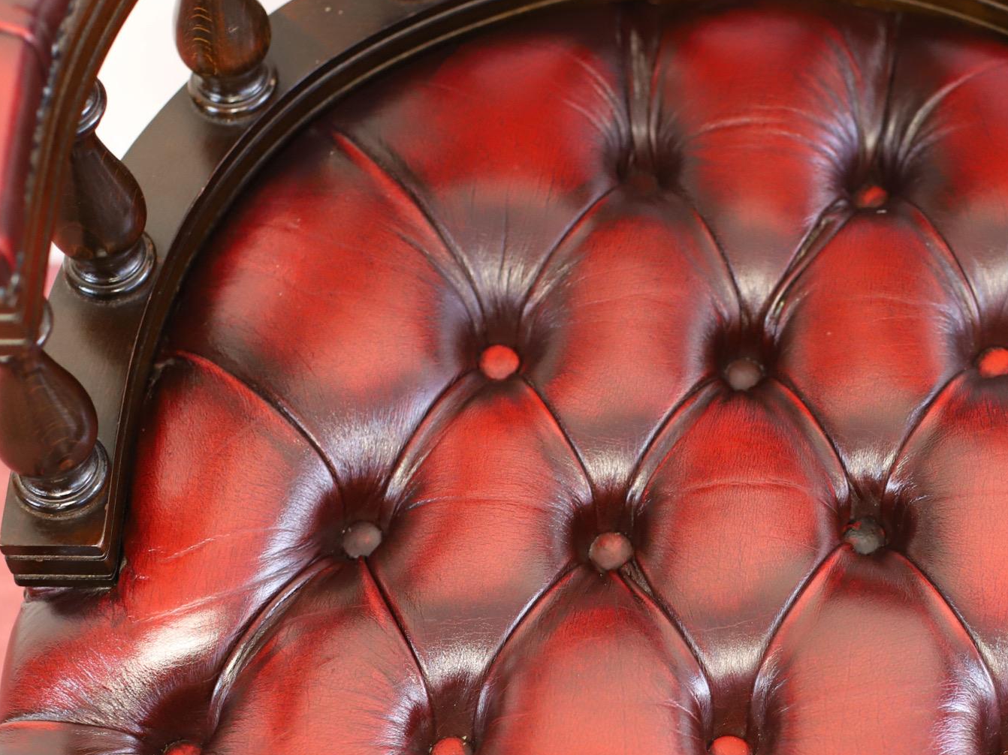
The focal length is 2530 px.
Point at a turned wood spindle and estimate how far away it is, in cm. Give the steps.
Pixel: (101, 215)
Opposite edges: (95, 84), (110, 296)
Apparent span = sqrt((110 - 95)**2 + (296 - 84)**2) = 213 px
Physical span ~ 8.2 cm
Distance from the camera = focal length * physical span / apparent span = 2530 * 8.2 / 213 = 97.4 cm
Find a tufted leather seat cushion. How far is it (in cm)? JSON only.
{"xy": [735, 564], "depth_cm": 97.7}
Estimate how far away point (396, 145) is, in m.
1.035
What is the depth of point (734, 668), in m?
0.970
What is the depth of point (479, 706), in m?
0.970
